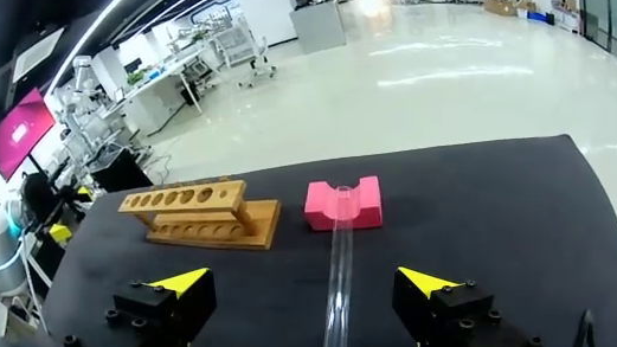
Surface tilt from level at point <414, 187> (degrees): 0
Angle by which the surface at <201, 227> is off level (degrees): 5
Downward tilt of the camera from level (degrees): 40
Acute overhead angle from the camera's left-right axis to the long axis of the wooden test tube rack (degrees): 8
